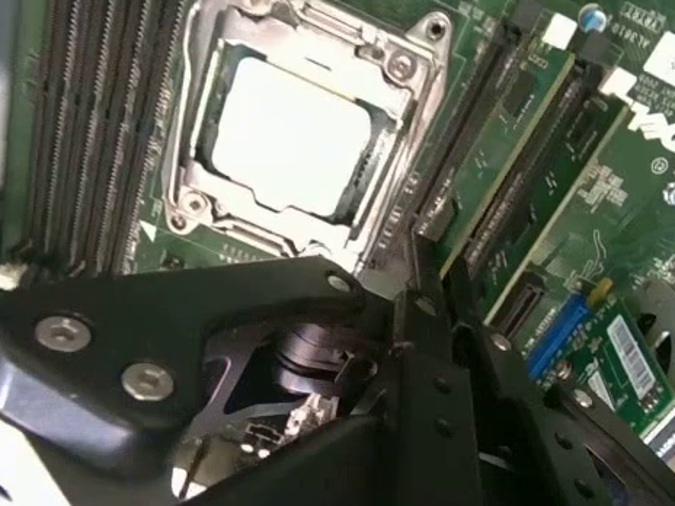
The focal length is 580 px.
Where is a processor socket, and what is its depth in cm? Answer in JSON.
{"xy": [306, 114], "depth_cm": 17.7}
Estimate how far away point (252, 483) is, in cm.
7.1
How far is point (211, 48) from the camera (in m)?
0.172
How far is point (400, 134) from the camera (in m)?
0.181
